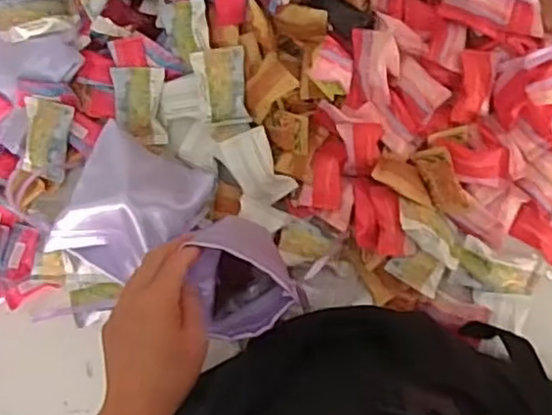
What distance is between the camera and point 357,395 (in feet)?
1.46

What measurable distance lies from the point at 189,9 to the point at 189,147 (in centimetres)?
13.5

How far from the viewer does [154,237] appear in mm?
611

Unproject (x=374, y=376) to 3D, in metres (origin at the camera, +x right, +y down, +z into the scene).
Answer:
(0.065, 0.111, 0.460)

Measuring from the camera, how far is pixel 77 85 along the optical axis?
0.63m

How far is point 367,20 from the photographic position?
0.59 meters

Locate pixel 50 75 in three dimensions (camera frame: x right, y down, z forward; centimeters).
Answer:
(-22.1, -12.9, 62.3)

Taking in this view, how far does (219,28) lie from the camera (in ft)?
2.00

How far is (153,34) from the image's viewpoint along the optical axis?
2.043 feet

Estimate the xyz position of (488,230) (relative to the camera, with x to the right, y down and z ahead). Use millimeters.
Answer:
(192, 18, 617)

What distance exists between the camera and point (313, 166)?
24.49 inches

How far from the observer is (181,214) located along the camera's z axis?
616mm

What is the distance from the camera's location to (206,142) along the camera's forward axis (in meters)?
0.63
